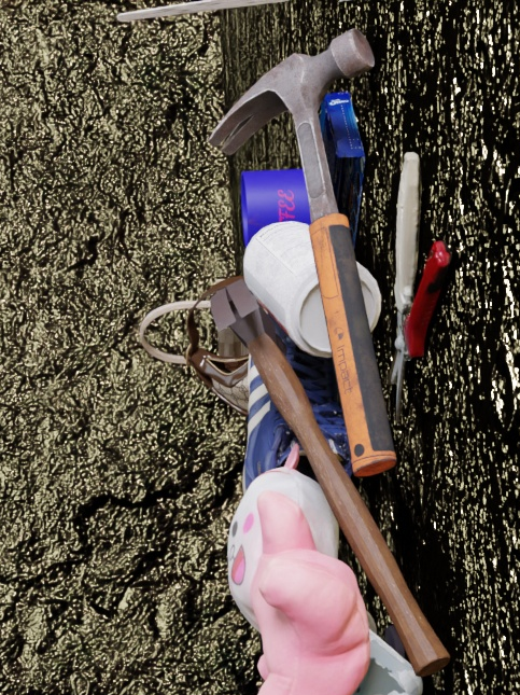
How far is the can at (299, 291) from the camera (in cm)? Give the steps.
Endpoints: (281, 222), (372, 330)
True size: about 11.4 cm
Apparent size = sqrt((372 - 281)^2 + (330 - 222)^2) = 141 px
Focal length: about 990 px
Depth = focal length * true size / apparent size = 990 * 11.4 / 141 = 80.0 cm
